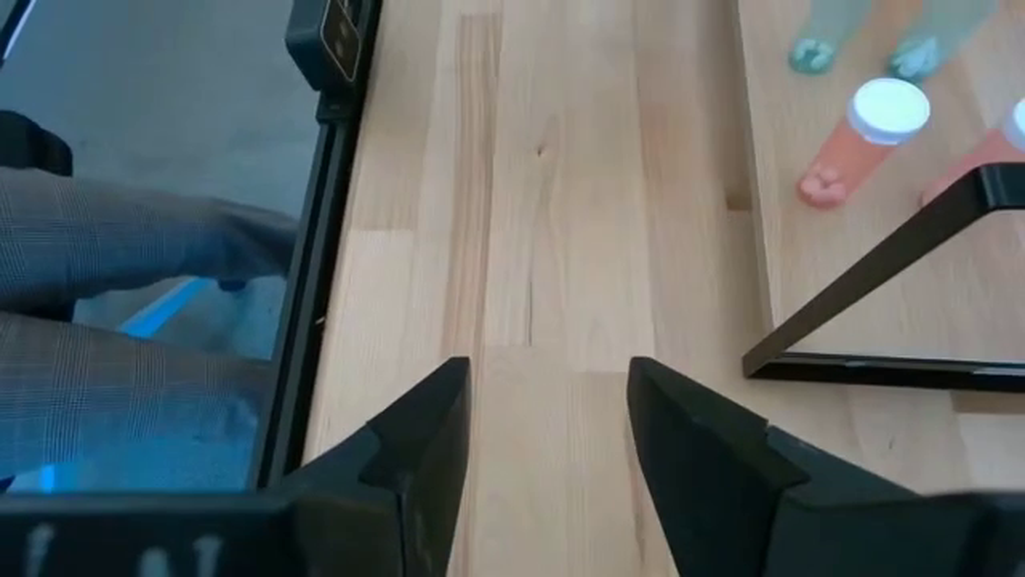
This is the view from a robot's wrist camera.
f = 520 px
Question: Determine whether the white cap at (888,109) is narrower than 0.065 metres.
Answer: Yes.

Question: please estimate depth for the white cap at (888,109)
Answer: 0.198 metres.

